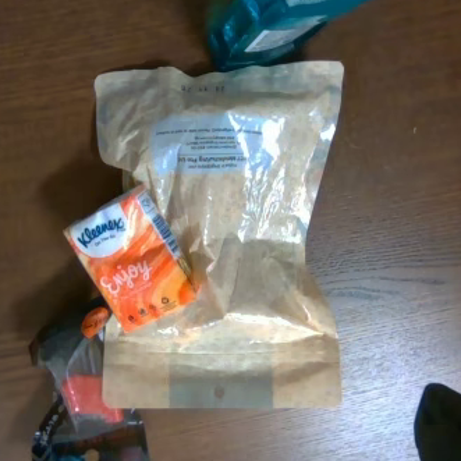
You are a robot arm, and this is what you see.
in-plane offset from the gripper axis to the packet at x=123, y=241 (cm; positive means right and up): (-4.4, -3.8)
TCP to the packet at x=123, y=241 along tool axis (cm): 16.5
